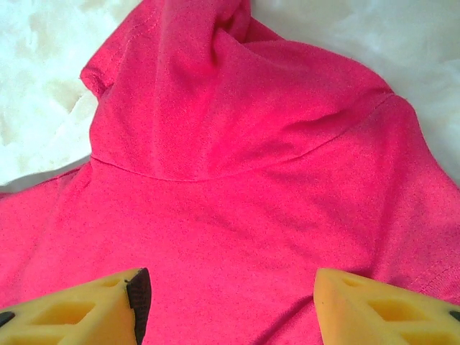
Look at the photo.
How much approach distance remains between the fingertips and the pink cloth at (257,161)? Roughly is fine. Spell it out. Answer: Ten centimetres.
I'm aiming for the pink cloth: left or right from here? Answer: Right.
